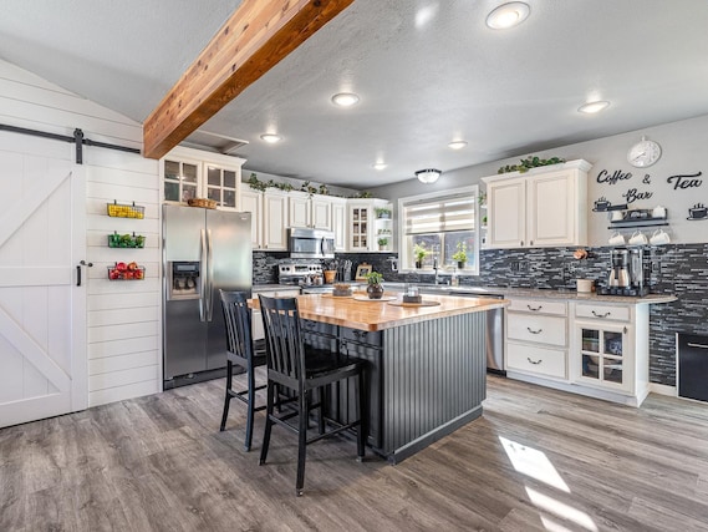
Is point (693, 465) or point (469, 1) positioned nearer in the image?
point (469, 1)

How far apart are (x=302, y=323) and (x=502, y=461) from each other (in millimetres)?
1556

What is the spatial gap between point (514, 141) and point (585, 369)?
2.34 meters

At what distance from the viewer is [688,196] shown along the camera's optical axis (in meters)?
3.57

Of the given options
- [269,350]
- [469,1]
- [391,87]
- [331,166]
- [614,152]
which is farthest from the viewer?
[331,166]

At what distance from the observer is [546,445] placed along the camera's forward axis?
2.59 metres

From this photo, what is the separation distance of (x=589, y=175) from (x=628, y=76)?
1.56 metres

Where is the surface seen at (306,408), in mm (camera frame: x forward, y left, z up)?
(2285, 285, -844)

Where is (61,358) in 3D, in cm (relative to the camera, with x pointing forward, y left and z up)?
(304, 238, -75)

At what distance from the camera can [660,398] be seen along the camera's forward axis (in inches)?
140

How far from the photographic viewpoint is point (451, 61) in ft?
8.06

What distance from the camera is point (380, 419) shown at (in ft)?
7.62

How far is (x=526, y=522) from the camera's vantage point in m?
1.84

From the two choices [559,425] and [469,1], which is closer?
[469,1]

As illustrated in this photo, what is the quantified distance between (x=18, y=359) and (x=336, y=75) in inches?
125

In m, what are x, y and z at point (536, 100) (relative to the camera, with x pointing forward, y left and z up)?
(3.08, -1.42, 1.29)

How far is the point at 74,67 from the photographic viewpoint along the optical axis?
263 centimetres

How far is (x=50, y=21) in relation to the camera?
6.95 ft

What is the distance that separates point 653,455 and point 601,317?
1285mm

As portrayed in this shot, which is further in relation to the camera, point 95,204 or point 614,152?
point 614,152

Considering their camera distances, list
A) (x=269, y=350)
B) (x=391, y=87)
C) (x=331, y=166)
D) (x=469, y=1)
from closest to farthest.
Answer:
(x=469, y=1) → (x=269, y=350) → (x=391, y=87) → (x=331, y=166)

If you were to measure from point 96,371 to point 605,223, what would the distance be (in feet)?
16.4

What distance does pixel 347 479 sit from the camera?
217 centimetres
